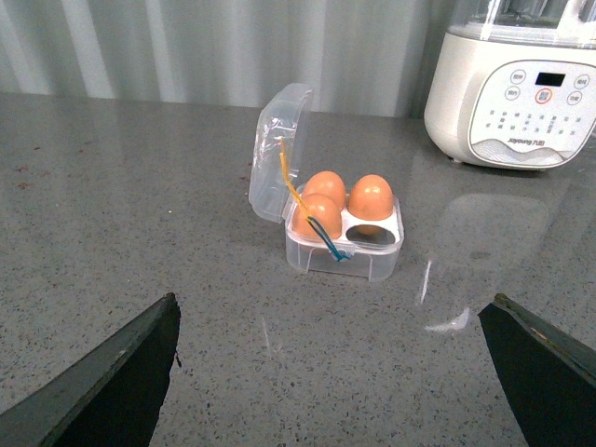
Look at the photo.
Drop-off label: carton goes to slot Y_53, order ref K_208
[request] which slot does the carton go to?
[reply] The carton goes to slot Y_53.
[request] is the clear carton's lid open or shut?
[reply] The carton's lid is open.
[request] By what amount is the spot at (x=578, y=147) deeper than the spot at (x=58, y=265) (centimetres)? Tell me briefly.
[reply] Around 16.1 centimeters deeper.
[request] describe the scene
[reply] A small clear plastic carton holding three orange-brown eggs sits on a dark grey speckled surface, with a yellow and teal strip hanging across it. A white appliance with buttons and a small display is at the upper right, against a white panelled backdrop. Two dark gripper fingers show at the lower left and right edges.
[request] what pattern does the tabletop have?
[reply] fine light speckles on dark grey
